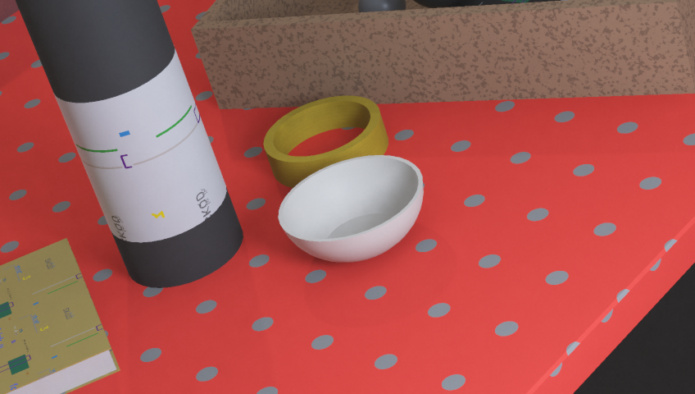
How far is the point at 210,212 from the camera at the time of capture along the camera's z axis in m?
1.316

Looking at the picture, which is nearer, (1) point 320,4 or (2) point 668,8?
(2) point 668,8

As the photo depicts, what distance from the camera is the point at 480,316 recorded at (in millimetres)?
1197

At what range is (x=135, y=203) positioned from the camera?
4.243ft

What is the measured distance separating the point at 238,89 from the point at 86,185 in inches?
5.65

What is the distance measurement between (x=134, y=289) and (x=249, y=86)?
24.0 cm

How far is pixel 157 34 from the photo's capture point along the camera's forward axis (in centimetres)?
125.6

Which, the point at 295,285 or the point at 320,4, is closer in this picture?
the point at 295,285

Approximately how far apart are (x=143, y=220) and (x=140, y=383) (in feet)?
0.402

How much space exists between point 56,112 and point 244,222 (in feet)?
1.024

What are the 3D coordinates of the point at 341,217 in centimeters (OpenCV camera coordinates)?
(-0.4, 1.5, 133.1)

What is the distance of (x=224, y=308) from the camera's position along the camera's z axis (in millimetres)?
1288

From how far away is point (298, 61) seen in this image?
1.475 m

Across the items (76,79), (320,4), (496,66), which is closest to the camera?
(76,79)

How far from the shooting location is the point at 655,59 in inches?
53.04

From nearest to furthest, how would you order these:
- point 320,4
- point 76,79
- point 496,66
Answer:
1. point 76,79
2. point 496,66
3. point 320,4

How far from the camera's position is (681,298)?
7.390 ft

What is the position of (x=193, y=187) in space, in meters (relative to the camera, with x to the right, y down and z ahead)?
(-0.107, -0.007, 1.300)

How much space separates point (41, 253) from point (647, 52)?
1.519ft

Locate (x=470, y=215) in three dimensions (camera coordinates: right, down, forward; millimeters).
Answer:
(84, 13, 1299)

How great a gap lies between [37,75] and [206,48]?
0.827 ft

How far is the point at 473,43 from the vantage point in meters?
1.400
